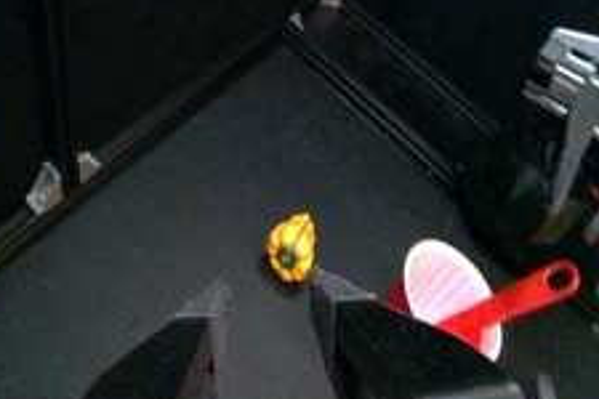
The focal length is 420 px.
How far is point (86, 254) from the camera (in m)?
0.430
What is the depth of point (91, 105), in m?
0.432
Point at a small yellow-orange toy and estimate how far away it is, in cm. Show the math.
Location: (291, 246)
Opposite edges: (267, 247), (312, 247)
Size in the image = 312 − 267 = 45 px
True size ≈ 5.0 cm
Depth = focal length × true size / size in the image = 420 × 5.0 / 45 = 46.7 cm
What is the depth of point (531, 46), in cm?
69.6
